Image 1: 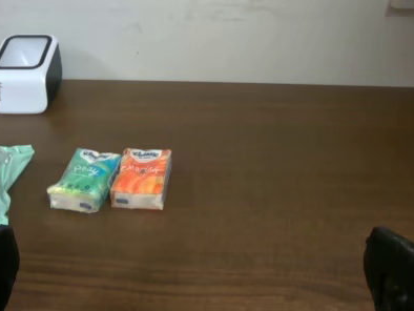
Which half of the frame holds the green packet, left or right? Left
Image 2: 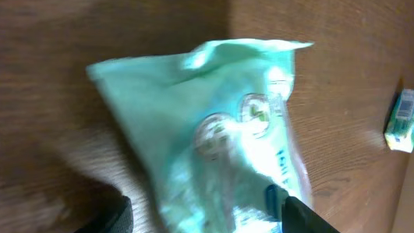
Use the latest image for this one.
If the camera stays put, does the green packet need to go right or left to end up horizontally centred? Left
